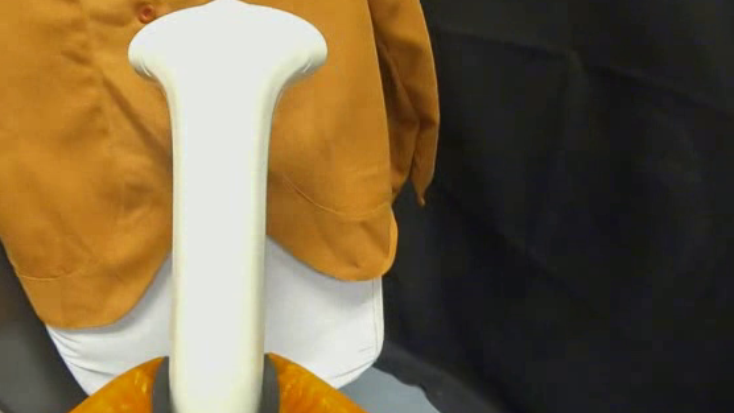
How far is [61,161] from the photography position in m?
0.292

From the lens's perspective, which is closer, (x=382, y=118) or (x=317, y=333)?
(x=382, y=118)

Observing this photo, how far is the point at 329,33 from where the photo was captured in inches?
13.18

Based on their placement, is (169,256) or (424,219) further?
(424,219)

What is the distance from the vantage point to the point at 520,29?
0.657 metres

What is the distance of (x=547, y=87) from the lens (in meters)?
0.665

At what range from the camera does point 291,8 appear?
1.034 ft

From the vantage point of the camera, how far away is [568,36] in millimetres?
592

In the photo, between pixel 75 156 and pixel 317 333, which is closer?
pixel 75 156

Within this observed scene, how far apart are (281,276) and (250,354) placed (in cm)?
29.6

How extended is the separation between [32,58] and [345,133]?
279 millimetres

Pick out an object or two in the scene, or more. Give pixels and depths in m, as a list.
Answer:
- shirt (69,74): 0.269 m
- garment steamer (219,214): 0.122 m

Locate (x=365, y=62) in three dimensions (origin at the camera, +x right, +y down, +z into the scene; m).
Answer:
(0.004, -0.140, 0.356)

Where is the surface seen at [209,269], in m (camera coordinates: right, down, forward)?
(-0.044, 0.022, 0.118)

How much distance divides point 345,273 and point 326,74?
0.217 m

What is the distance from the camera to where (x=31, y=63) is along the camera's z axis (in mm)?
250

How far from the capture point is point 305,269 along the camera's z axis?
0.418 metres

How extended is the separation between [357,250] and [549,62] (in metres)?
0.500
